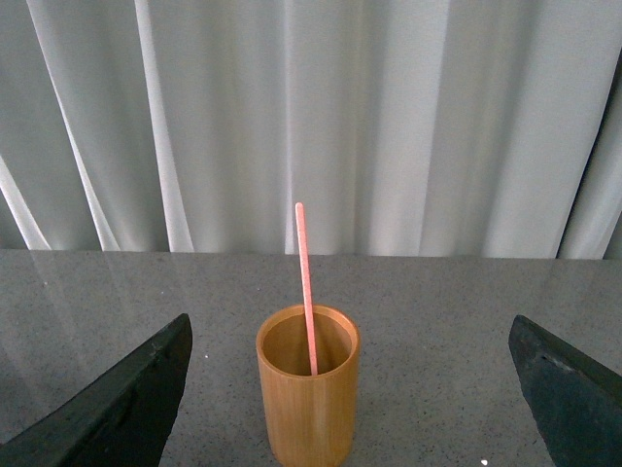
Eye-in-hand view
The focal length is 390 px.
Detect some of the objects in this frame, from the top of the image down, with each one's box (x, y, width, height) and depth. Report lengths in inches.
1. gray curtain: [0, 0, 622, 258], 21.0 in
2. pink stick: [295, 202, 23, 174], 12.9 in
3. orange cup: [256, 305, 105, 162], 11.7 in

